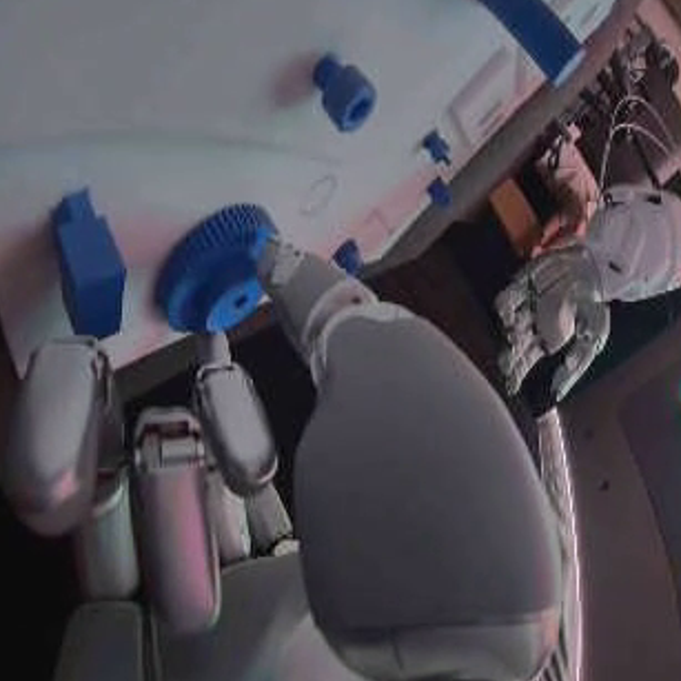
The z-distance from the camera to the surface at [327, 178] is 0.142 meters.
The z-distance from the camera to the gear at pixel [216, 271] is 0.112 meters.
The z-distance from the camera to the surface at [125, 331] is 0.109 meters.
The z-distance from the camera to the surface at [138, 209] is 0.069 meters.
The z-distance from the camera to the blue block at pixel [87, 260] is 0.049 meters.
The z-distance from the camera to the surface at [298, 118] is 0.084 meters.
